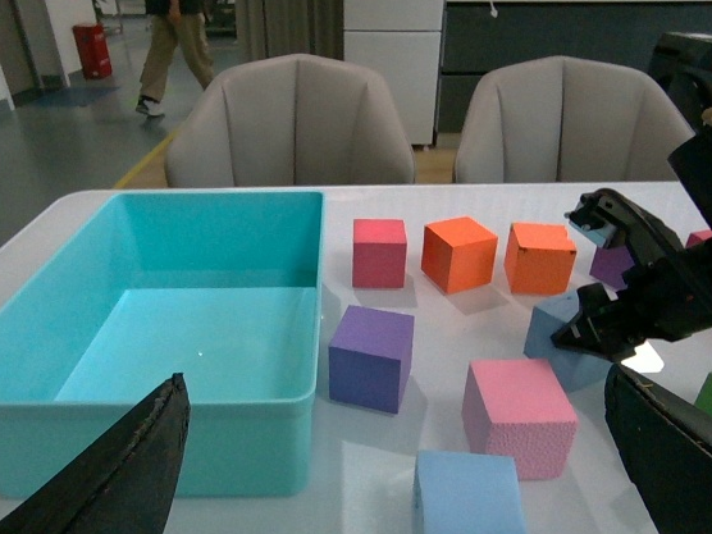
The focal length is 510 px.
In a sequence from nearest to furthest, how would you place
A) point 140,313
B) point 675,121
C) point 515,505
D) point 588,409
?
point 515,505, point 588,409, point 140,313, point 675,121

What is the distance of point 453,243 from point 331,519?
0.310 meters

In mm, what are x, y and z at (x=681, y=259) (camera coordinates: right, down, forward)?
(204, -5, 326)

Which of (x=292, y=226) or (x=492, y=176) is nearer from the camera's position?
(x=292, y=226)

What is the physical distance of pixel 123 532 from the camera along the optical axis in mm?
75

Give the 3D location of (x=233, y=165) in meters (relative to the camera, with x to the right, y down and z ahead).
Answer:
(-0.251, -0.208, 1.038)

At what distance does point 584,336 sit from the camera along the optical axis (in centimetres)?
40.3

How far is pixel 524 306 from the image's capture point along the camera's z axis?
56.6 cm

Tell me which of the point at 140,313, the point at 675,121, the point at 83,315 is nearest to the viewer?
the point at 83,315

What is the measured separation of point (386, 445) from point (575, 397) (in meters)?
0.172

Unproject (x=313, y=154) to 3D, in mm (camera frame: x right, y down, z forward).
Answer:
(-88, -229, 1037)

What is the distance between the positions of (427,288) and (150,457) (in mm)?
528

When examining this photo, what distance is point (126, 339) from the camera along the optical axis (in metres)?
0.503

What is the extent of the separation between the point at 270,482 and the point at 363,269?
0.279 meters

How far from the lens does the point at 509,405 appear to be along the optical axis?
0.352 m

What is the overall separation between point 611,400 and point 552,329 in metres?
0.369

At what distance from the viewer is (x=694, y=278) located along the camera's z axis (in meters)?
0.317

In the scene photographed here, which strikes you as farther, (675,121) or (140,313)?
(675,121)

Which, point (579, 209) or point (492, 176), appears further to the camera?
point (492, 176)

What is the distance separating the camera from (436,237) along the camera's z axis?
0.575 metres

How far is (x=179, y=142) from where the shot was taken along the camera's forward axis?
963mm

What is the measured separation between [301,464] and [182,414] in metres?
0.265

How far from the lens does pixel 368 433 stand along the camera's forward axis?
1.351 ft
